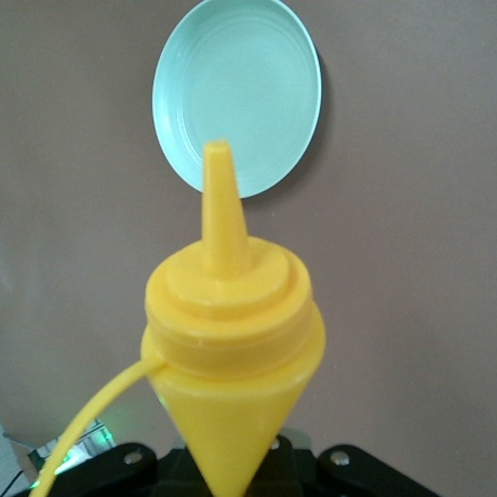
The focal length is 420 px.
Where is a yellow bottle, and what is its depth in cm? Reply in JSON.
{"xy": [234, 332], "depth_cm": 9.0}
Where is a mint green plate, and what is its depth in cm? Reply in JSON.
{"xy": [237, 78], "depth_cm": 43.4}
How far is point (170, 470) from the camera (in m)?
0.11
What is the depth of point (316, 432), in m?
0.47
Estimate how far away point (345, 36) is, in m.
0.38
